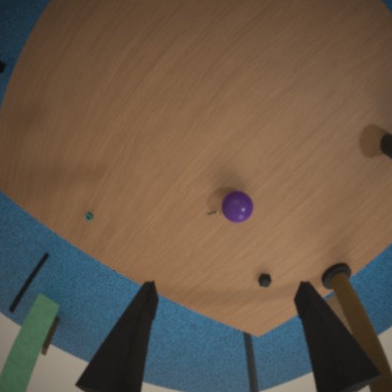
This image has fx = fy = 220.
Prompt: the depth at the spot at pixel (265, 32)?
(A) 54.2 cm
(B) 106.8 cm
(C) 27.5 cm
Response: C

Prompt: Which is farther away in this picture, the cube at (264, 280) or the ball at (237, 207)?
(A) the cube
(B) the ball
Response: A

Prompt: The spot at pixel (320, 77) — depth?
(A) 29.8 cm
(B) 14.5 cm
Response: A

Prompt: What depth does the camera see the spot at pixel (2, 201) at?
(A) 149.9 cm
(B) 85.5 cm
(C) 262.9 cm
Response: A

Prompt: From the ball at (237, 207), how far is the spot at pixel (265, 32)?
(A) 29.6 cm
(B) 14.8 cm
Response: A

